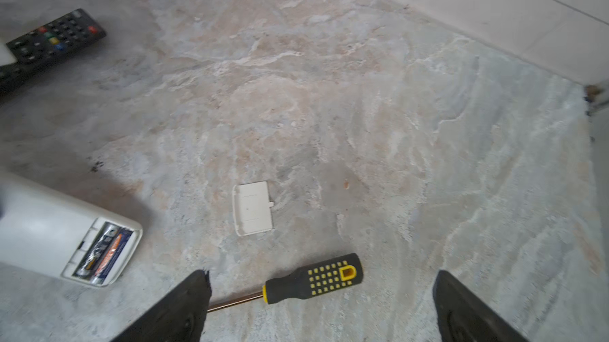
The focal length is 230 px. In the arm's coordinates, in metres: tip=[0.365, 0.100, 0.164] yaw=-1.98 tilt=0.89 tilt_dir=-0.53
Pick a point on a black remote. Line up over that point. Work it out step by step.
Black remote: pixel (42, 47)
Going straight down, the gripper lands at: (291, 273)
Gap right in the picture ≈ -0.277 m
Gap up in the picture ≈ 0.209 m
Picture right, in the arm's axes = (cos(yaw), sin(yaw)) = (cos(-1.98), sin(-1.98)) = (-0.398, -0.917)
Picture up, in the arm's axes = (-sin(yaw), cos(yaw)) = (0.917, -0.398)
Move = gap right × picture right + gap up × picture up = -0.277 × (-0.398, -0.917) + 0.209 × (0.917, -0.398) = (0.302, 0.171) m
New position = tip + move = (0.365, 0.100) + (0.302, 0.171) = (0.667, 0.271) m
Length of the move = √(0.302² + 0.171²) = 0.347 m
Already lined up (within 0.02 m)? 0.347 ≥ 0.02, so no
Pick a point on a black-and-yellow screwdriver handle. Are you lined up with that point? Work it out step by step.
Black-and-yellow screwdriver handle: pixel (323, 277)
Going straight down, the gripper lands at: (291, 273)
Gap right in the picture ≈ 0.029 m
Gap up in the picture ≈ -0.004 m
Picture right, in the arm's axes = (cos(yaw), sin(yaw)) = (cos(-1.98), sin(-1.98)) = (-0.398, -0.917)
Picture up, in the arm's axes = (-sin(yaw), cos(yaw)) = (0.917, -0.398)
Move = gap right × picture right + gap up × picture up = 0.029 × (-0.398, -0.917) + (-0.004) × (0.917, -0.398) = (-0.015, -0.025) m
New position = tip + move = (0.365, 0.100) + (-0.015, -0.025) = (0.350, 0.075) m
Length of the move = √((-0.015)² + (-0.025)²) = 0.029 m
Lined up (within 0.02 m)? 0.029 ≥ 0.02, so no
